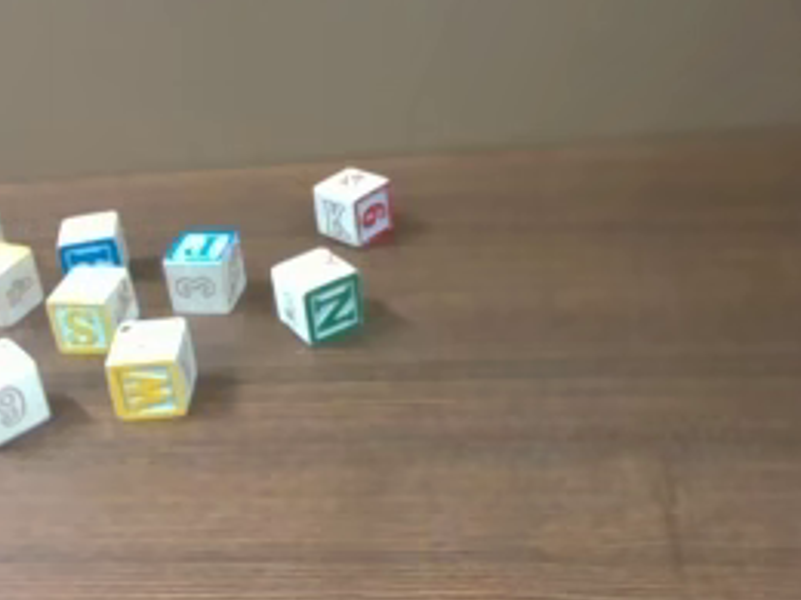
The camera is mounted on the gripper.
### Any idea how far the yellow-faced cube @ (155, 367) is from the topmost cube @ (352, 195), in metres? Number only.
0.158

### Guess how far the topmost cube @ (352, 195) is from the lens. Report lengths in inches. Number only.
20.7

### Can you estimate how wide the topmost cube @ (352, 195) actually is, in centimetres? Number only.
4.1

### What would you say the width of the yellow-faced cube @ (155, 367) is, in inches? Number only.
1.4

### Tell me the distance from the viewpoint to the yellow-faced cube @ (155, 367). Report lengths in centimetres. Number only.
40.8

